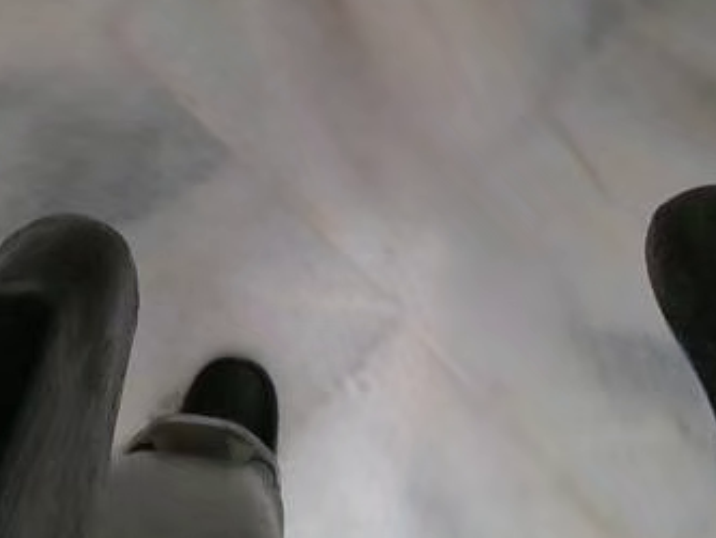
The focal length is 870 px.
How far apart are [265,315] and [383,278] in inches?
3.66

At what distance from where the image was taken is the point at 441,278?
671 mm

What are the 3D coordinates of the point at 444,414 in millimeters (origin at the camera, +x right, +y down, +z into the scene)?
(63, 108, 670)

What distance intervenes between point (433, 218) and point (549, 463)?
205 millimetres

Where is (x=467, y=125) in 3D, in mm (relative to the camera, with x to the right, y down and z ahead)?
(84, -111, 674)

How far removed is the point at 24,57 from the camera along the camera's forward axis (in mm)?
623

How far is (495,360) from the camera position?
0.677 metres

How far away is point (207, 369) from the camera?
2.066 feet

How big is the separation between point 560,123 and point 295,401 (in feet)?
0.967

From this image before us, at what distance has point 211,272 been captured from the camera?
647 mm

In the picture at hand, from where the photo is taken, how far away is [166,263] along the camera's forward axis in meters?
0.640

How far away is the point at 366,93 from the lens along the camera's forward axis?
0.662 meters

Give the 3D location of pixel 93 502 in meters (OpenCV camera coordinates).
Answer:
(-0.025, 0.022, 0.083)

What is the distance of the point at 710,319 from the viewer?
0.090 meters

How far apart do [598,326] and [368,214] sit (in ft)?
0.646

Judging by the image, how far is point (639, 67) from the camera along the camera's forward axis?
69.8 centimetres

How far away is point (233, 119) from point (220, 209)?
0.069 meters

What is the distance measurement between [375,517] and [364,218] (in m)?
0.222
